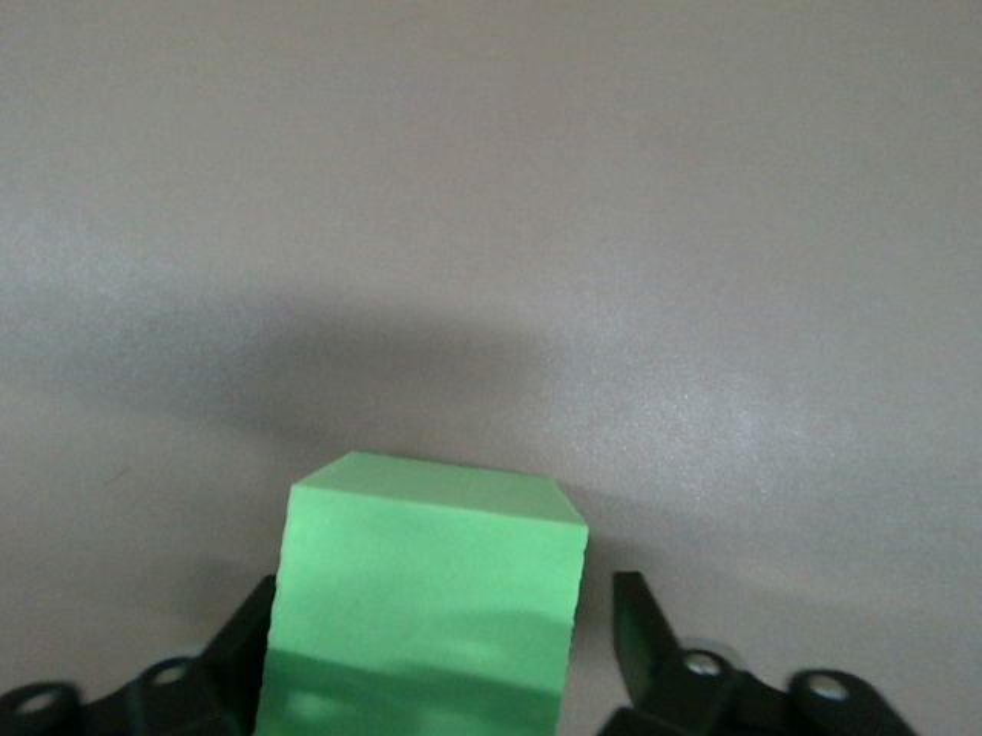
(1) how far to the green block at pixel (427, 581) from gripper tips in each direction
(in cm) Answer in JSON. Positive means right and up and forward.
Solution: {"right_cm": -0.3, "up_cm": 2.4, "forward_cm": -4.5}
